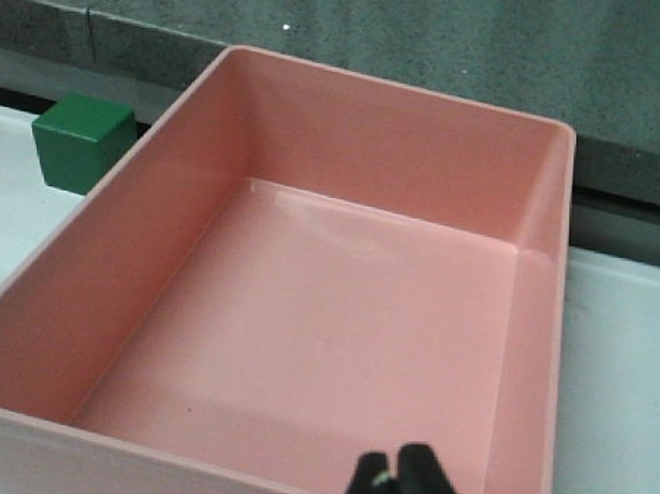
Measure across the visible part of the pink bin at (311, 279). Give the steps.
Real span ≈ 23.9 cm
Opposite edges: (26, 261), (557, 389)
Span in the image = √((557 − 26)² + (389 − 261)²) = 546 px
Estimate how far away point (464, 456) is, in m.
0.398
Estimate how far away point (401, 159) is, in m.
0.515
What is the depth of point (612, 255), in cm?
55.9
